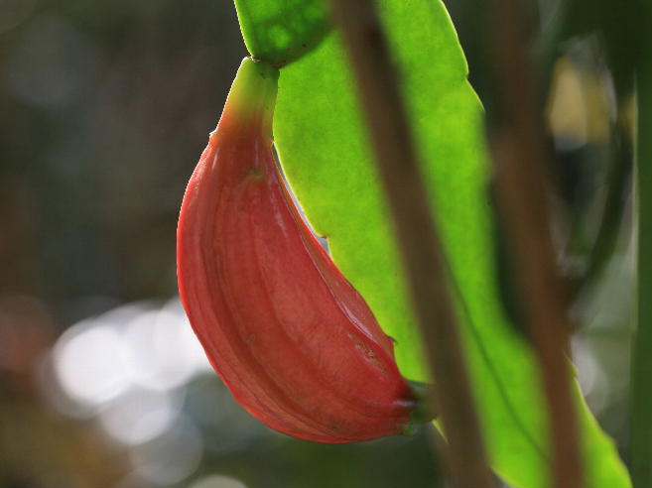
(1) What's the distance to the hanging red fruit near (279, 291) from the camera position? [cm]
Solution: 12.9 centimeters
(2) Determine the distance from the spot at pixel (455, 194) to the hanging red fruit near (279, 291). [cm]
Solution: 2.6 centimeters
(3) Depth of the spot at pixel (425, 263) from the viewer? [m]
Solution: 0.105 meters
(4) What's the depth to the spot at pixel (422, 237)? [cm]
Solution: 10.5 centimeters
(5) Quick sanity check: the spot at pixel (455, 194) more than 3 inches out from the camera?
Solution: yep
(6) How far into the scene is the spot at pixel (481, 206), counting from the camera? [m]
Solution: 0.144 meters
